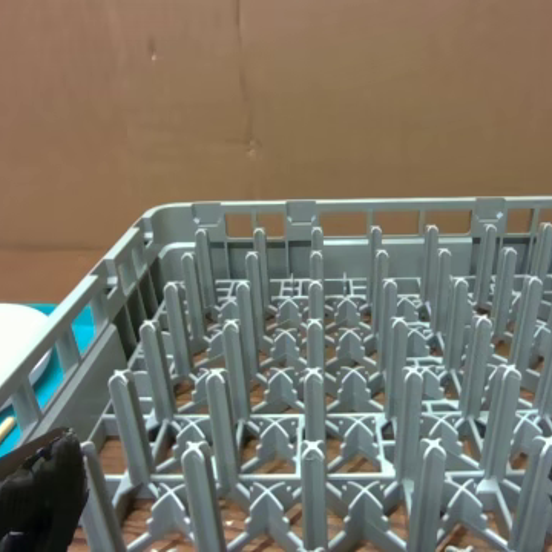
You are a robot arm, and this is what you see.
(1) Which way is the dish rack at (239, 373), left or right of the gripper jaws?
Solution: Left
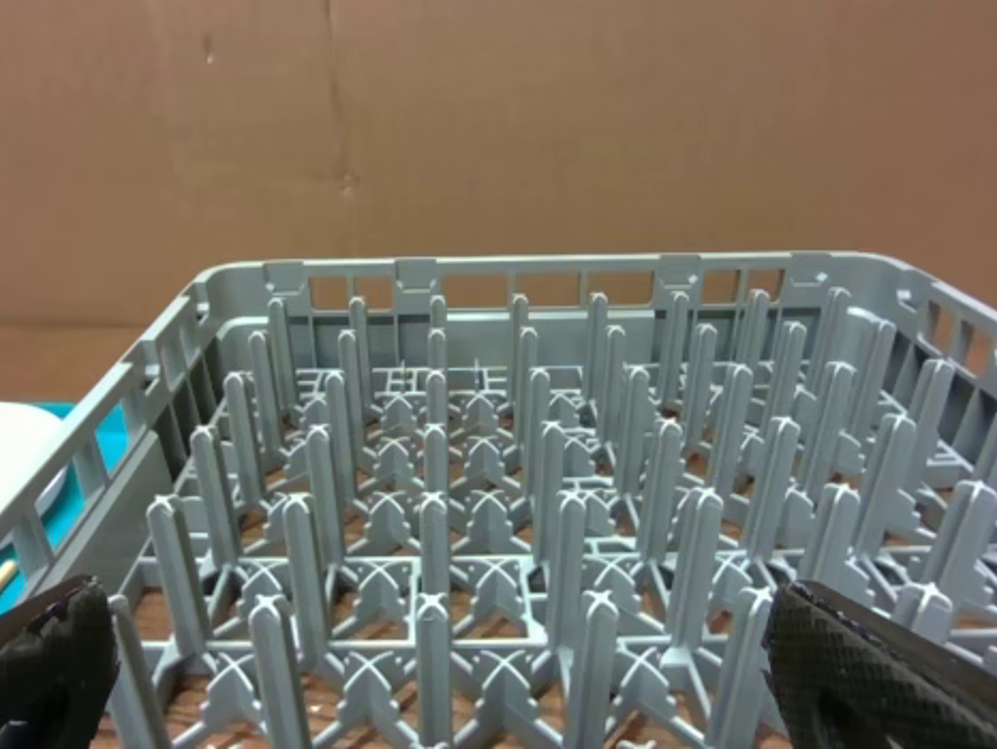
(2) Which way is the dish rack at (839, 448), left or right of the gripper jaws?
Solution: Right
